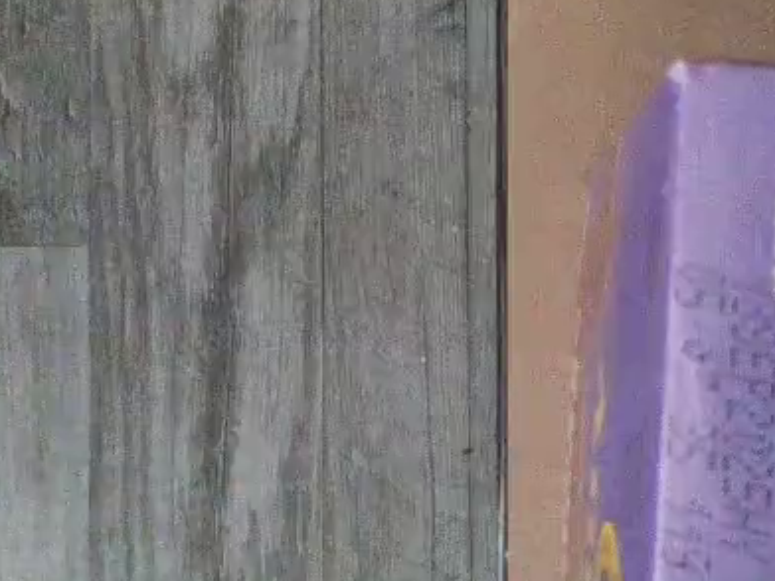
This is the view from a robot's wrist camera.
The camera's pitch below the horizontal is 81°.
